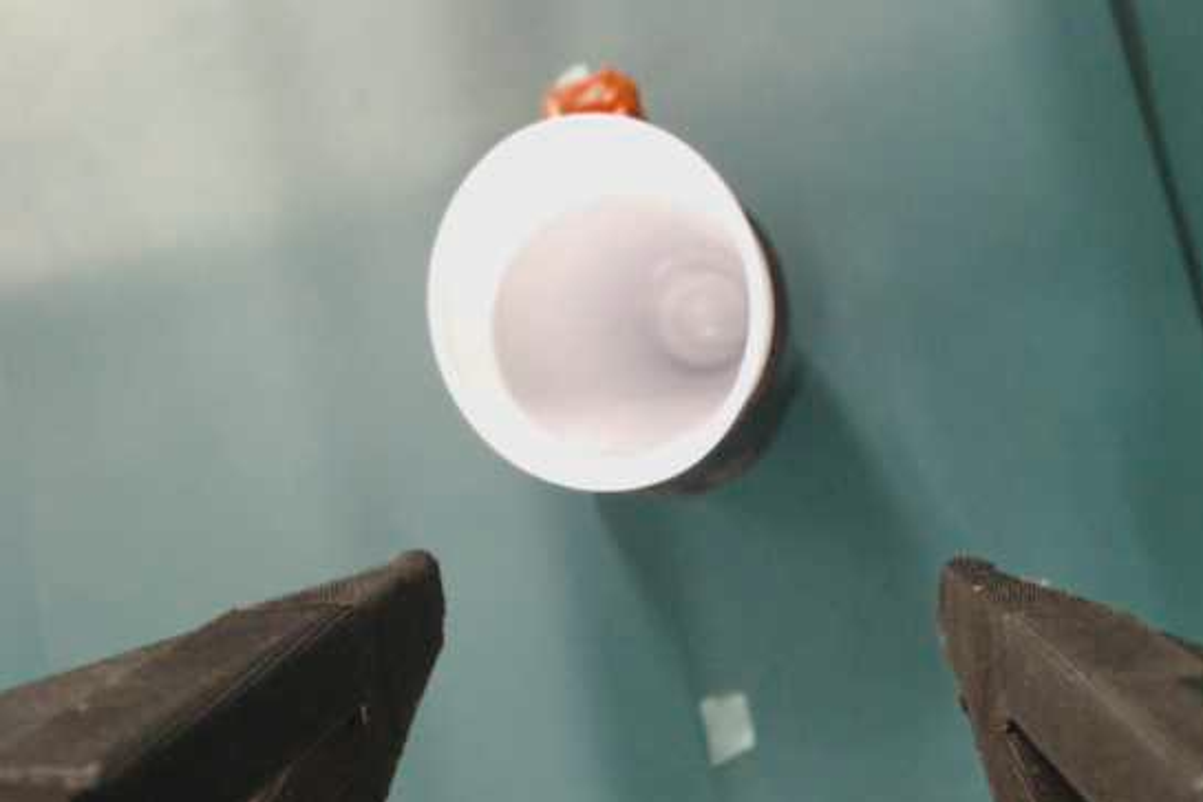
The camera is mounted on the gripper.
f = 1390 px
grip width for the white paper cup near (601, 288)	0.076 metres.
